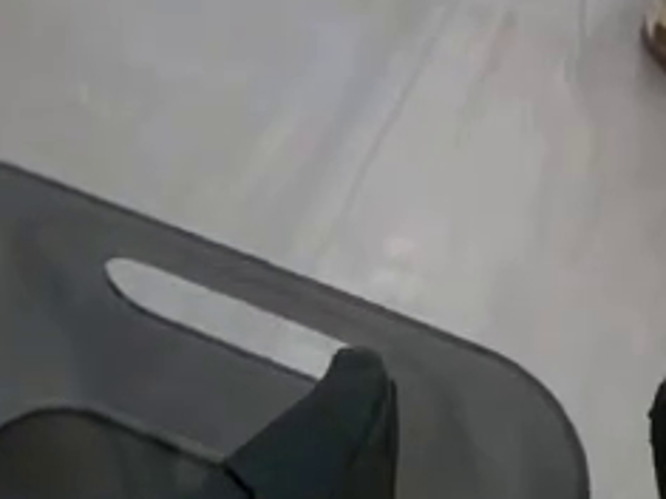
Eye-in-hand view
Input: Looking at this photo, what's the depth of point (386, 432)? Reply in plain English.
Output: In camera coordinates, point (386, 432) has a depth of 91 mm.
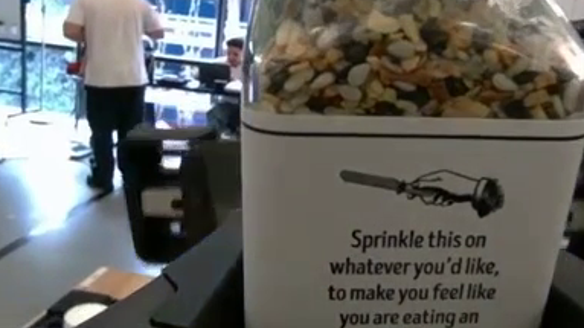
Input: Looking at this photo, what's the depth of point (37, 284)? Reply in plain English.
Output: In camera coordinates, point (37, 284) has a depth of 2315 mm.
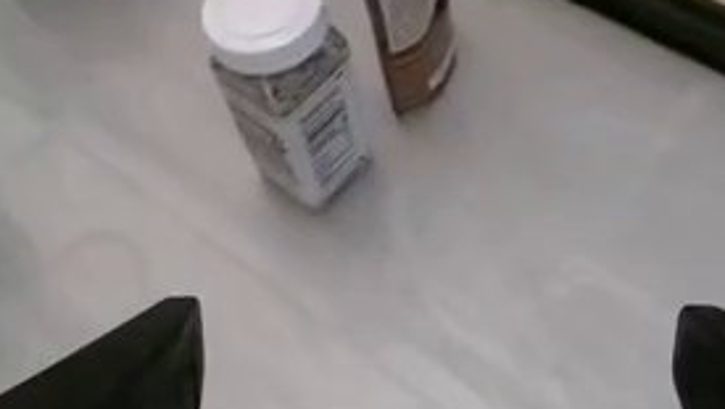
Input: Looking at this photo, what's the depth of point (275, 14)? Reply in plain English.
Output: In camera coordinates, point (275, 14) has a depth of 303 mm.
